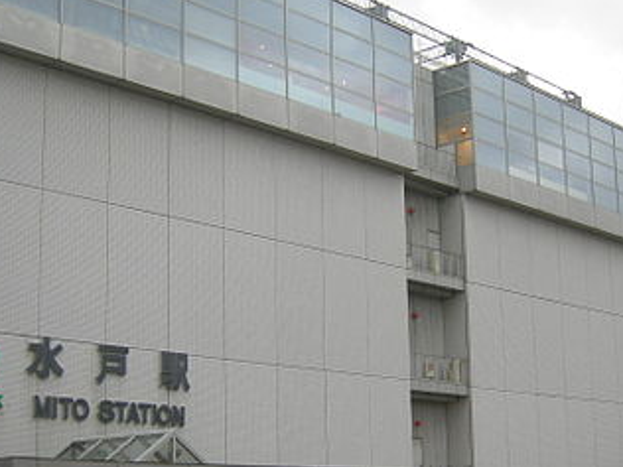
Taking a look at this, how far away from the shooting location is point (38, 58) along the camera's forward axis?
31.4m

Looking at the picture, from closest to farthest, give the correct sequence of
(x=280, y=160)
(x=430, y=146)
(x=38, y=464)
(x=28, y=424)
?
(x=38, y=464) < (x=28, y=424) < (x=280, y=160) < (x=430, y=146)

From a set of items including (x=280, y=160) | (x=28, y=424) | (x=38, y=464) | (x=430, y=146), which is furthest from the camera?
(x=430, y=146)

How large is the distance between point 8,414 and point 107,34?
412 inches

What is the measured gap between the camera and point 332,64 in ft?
129

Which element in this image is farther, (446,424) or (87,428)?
(446,424)

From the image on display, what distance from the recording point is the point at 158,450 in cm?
2751

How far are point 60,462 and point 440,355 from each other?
22059 mm

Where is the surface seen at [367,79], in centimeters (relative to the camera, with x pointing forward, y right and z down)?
(4076, 187, -509)

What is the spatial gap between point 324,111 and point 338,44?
8.45ft

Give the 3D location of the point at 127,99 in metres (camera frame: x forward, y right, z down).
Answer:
(33.58, -4.98, -3.62)

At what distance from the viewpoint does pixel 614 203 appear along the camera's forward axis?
50.8 m

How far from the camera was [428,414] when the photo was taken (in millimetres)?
42705

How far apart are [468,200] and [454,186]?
2.64ft

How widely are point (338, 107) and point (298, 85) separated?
6.06 ft

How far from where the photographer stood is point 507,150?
46138mm

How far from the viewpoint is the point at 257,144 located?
36.8m

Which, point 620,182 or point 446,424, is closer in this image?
point 446,424

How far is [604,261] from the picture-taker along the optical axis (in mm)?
50101

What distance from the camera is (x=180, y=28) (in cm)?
3484

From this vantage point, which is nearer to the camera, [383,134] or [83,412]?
[83,412]

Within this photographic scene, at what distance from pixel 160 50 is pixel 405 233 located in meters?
11.5

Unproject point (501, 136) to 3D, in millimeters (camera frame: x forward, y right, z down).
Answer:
(46019, 7186, -3649)
